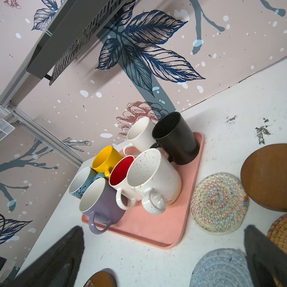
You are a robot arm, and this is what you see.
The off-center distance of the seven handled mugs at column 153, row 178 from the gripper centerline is 16 millimetres to the left.
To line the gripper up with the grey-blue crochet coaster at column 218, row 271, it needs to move 78 millimetres to the right.
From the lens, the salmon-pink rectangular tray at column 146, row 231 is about 341 millimetres away.
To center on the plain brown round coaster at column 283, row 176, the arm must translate right.
